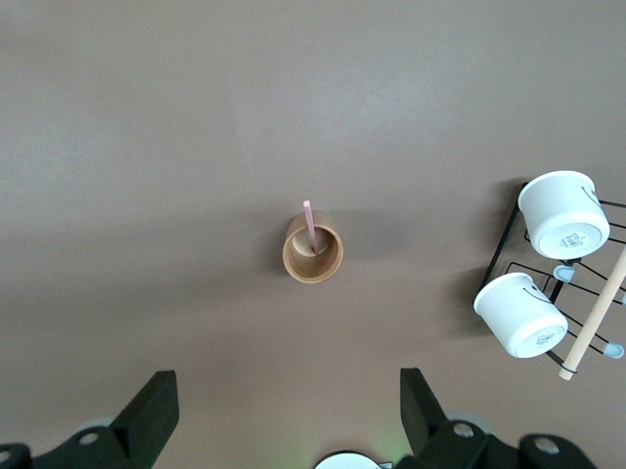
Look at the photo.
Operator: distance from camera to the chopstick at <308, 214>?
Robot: Close to 51.8cm.
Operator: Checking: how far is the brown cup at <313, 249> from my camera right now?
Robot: Looks like 61.8cm.
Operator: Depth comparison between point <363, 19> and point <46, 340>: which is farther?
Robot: That would be point <46, 340>.
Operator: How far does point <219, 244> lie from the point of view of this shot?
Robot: 62.8cm from the camera.
